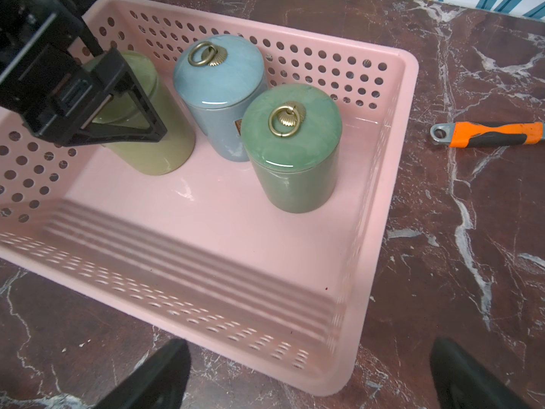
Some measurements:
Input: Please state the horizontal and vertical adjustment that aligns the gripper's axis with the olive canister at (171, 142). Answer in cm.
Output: Go 14.3 cm left and 2.4 cm up.
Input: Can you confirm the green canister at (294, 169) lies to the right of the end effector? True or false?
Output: False.
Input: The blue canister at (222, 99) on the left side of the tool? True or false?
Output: True.
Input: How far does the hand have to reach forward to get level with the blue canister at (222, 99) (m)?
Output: Around 0.162 m to go.
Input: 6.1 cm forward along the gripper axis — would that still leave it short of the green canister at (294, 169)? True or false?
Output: True.
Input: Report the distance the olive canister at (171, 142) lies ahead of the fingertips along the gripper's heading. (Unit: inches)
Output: 7.8 in along the approach axis.
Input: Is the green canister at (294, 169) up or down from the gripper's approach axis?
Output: Shift up.
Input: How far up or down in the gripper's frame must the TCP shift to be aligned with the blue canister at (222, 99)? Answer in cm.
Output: It's 6.6 cm up in the gripper's frame.
